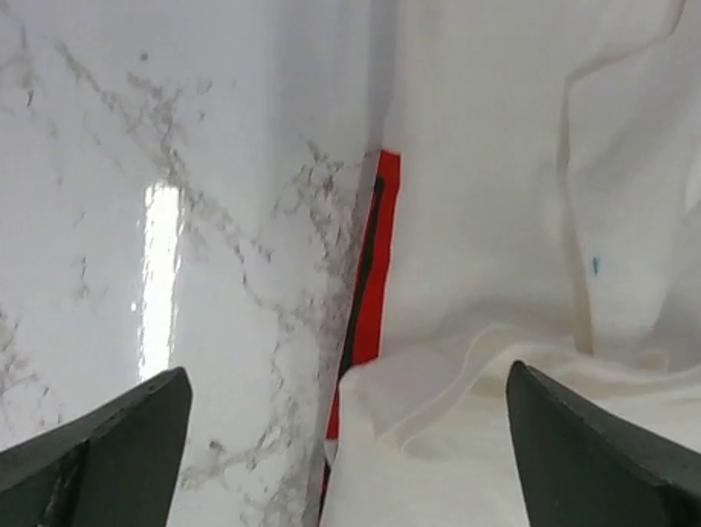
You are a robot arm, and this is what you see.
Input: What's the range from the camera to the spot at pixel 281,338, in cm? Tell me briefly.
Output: The spot at pixel 281,338 sits 27.3 cm from the camera.
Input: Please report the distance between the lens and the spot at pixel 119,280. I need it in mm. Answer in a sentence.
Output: Along the camera's viewing axis, the spot at pixel 119,280 is 261 mm out.
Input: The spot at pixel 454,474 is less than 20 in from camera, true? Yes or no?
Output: yes
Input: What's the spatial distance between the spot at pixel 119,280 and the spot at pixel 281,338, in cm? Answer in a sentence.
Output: The Euclidean distance from the spot at pixel 119,280 to the spot at pixel 281,338 measures 7.5 cm.
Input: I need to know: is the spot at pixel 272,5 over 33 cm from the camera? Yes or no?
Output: no
